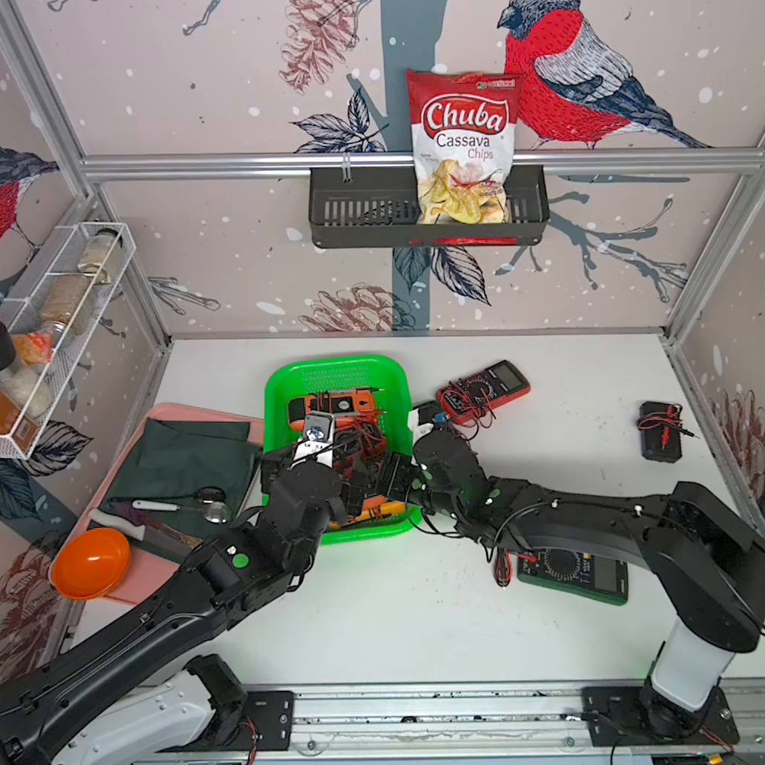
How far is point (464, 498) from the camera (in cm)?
67.9
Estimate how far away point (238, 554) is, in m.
0.54
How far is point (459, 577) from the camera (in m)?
0.88
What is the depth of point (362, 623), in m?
0.84
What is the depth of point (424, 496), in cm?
74.5
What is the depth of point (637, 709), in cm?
73.6
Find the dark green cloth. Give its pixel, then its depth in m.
(165, 455), 1.018 m
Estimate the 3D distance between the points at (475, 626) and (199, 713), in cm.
41.5
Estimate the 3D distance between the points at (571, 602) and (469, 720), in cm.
23.5
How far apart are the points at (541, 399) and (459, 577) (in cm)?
41.3
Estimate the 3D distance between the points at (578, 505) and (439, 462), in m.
0.17
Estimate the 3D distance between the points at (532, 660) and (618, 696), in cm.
12.3
